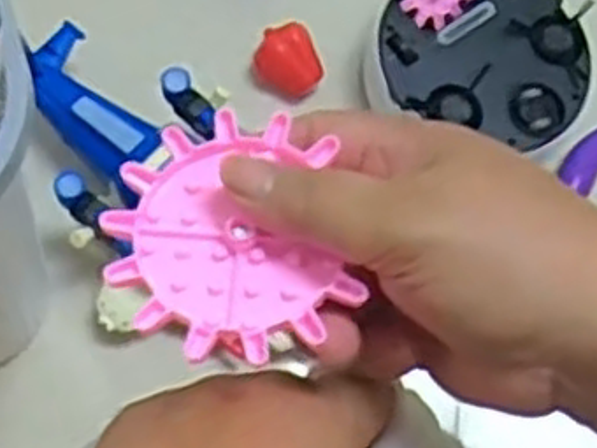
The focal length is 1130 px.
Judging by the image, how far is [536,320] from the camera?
11.59 inches

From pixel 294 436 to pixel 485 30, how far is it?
1.892ft

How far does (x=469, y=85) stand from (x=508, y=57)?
0.039m

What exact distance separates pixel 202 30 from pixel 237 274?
1.941ft

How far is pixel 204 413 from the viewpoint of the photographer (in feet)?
1.049

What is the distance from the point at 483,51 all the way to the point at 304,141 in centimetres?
51.9

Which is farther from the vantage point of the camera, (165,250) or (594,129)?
(594,129)

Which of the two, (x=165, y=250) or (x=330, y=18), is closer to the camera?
(x=165, y=250)

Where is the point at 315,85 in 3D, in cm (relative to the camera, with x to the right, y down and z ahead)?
(1.2, -10.5, 85.8)

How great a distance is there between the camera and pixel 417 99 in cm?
80.5

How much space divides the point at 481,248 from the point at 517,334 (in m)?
0.024

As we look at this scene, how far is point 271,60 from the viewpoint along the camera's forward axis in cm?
84.5

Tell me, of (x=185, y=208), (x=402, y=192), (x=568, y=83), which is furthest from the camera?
(x=568, y=83)

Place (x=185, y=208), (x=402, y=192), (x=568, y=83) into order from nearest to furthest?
(x=402, y=192) < (x=185, y=208) < (x=568, y=83)

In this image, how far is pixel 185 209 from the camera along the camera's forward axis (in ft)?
1.076

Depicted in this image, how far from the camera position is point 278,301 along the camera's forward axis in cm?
31.7

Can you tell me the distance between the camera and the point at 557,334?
0.294m

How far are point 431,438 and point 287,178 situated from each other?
112 mm

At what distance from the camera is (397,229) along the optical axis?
0.297 m

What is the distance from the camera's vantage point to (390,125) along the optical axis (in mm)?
332

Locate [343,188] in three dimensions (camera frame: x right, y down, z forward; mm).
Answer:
(12, -9, 300)

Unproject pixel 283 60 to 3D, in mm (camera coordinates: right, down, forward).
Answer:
(-11, -122, 843)

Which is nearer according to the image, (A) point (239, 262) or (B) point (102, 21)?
(A) point (239, 262)
